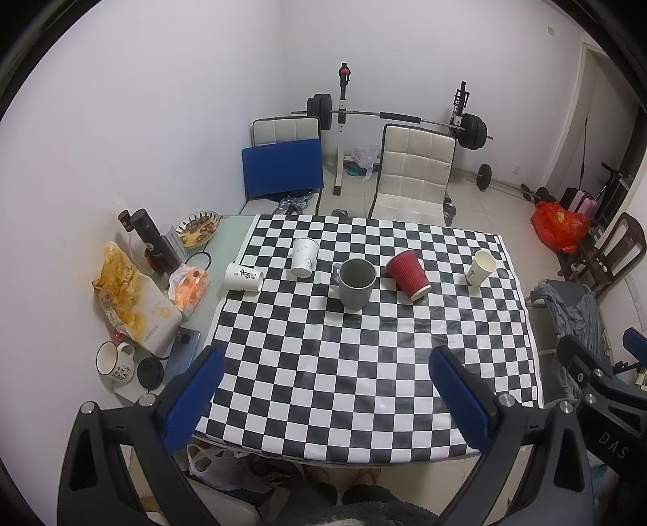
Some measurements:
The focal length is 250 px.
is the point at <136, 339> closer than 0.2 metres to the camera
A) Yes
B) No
B)
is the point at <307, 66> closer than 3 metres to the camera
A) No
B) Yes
B)
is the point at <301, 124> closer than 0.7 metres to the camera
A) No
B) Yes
A)
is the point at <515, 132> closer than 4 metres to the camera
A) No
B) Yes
B)
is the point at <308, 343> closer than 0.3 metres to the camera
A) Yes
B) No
B)
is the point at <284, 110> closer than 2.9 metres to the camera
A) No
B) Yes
B)
